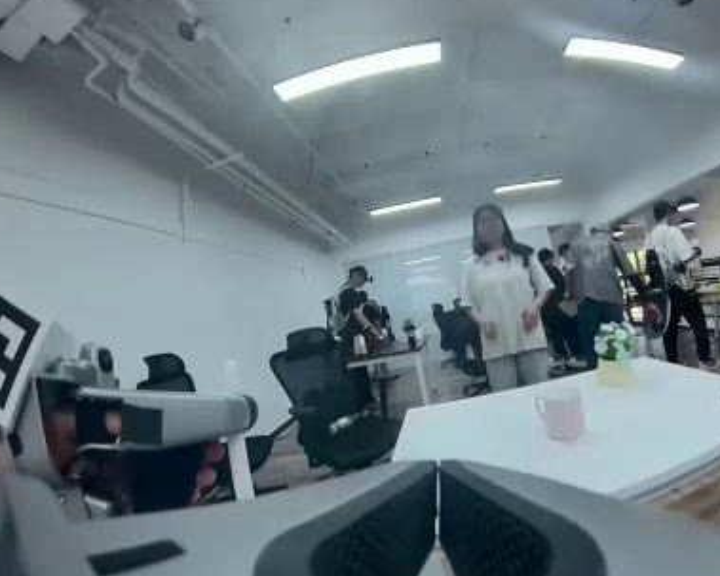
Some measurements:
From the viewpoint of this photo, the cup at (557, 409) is 45 cm away.
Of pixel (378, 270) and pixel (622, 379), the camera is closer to pixel (622, 379).
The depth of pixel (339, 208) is 573 cm.
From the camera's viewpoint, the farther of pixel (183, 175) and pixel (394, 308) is pixel (394, 308).
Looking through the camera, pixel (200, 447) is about 17 cm away.
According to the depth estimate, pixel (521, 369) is 142 cm from the camera.
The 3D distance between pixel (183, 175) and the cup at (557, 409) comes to 332 cm.
